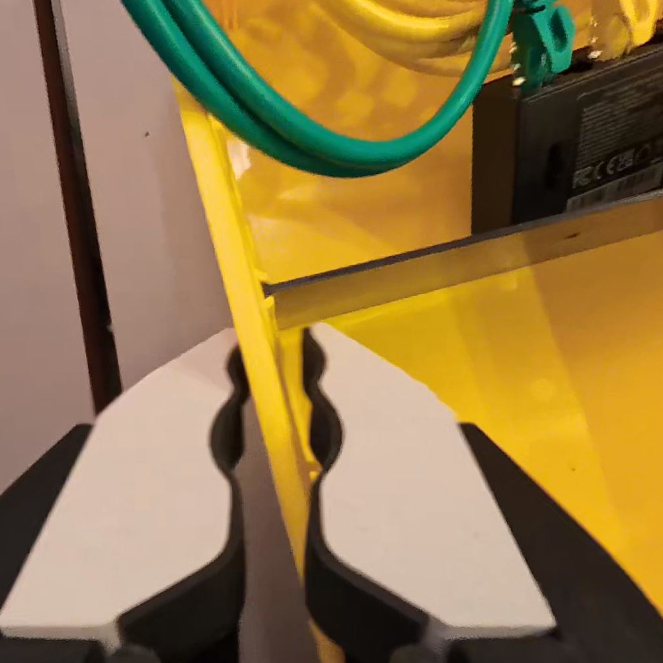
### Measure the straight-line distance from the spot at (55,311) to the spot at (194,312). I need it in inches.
2.2 inches

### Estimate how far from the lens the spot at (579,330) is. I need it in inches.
8.5 inches

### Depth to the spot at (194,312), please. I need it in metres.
0.201 metres

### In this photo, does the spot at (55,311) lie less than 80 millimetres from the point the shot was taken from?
no

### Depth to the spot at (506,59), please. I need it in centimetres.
19.7 centimetres

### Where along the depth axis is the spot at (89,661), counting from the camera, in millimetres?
55 millimetres

